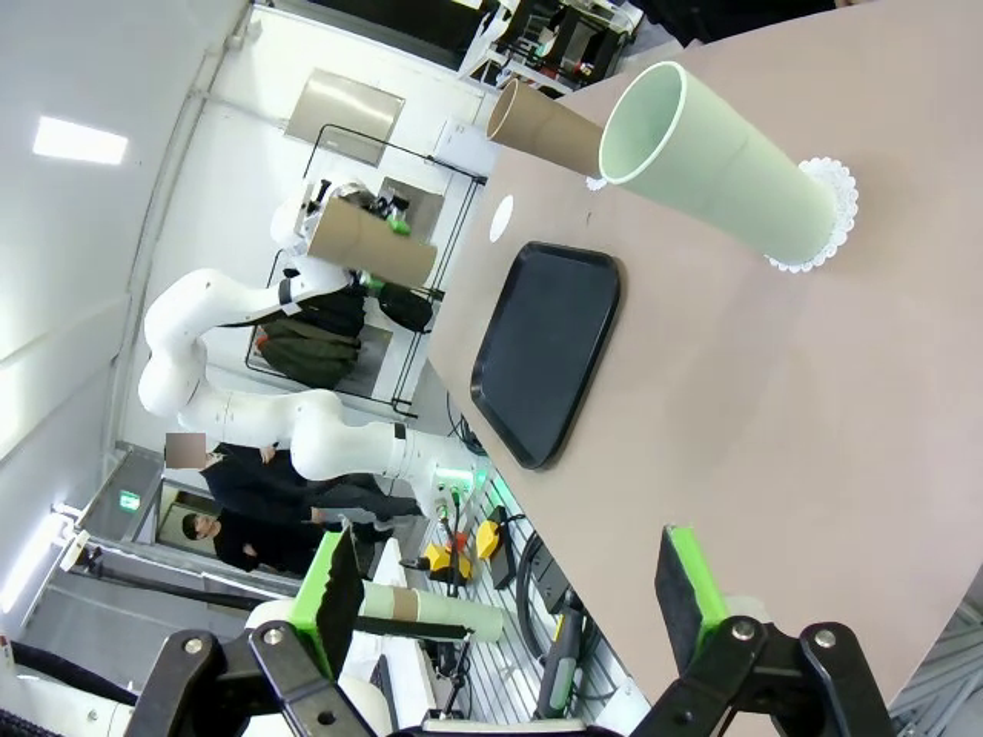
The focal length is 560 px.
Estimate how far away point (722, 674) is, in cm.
8.1
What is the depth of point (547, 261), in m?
0.773
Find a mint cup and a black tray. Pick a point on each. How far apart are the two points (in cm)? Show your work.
Mint cup: at (678, 146), depth ≈ 27.5 cm
Black tray: at (561, 292), depth ≈ 70.6 cm
Gap across the image ≈ 1.9 cm
Depth gap = 70.6 − 27.5 = 43.1 cm
Total distance = √(gap across the image² + depth gap²) = √(1.9² + 43.1²) = 43.1 cm
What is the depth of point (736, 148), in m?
0.284
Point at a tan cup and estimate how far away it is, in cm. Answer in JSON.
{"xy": [530, 123], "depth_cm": 61.4}
